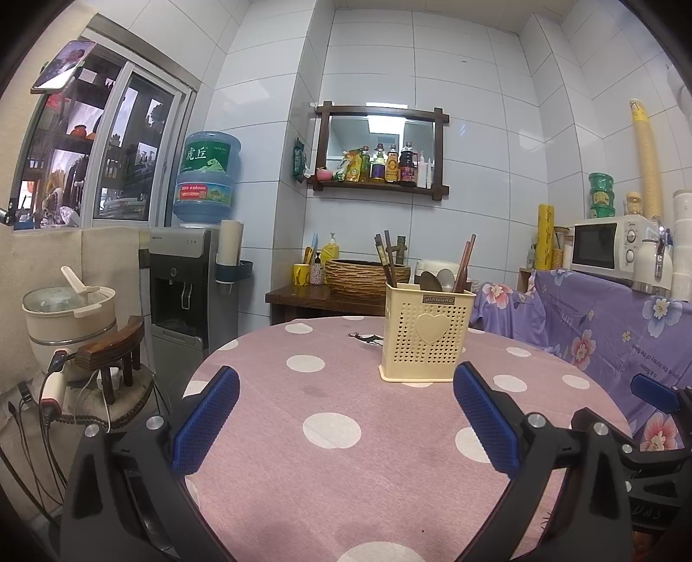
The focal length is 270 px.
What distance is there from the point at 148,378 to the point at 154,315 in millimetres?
562

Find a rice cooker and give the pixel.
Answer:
(69, 315)

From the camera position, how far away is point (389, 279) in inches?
17.42

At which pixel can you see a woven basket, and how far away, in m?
[363, 276], 1.036 m

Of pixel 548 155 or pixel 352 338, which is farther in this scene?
pixel 548 155

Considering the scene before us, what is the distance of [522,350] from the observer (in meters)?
0.56

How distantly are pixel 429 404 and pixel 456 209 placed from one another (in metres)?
1.28

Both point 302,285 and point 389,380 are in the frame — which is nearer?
point 389,380

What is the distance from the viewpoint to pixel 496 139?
1234mm

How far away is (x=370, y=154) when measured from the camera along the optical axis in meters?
1.32

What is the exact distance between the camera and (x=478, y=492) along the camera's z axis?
17.5 centimetres

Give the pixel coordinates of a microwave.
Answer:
(610, 246)

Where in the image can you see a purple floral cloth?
(606, 320)

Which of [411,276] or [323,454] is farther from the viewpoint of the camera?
[411,276]

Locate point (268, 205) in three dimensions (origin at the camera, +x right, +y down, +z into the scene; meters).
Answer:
(-0.338, -0.369, 1.077)

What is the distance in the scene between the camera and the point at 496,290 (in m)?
0.95

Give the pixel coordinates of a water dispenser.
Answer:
[186, 281]

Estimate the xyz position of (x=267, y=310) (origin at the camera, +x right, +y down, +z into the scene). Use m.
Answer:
(-0.356, 0.088, 1.146)

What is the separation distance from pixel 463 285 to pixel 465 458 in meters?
0.30

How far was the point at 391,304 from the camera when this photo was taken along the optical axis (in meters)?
0.39

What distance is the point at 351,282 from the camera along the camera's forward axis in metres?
1.06

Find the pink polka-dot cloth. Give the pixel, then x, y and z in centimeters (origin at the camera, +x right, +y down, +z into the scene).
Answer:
[337, 432], at (-1.0, 16.6, 27.9)

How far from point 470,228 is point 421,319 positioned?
46.89 inches
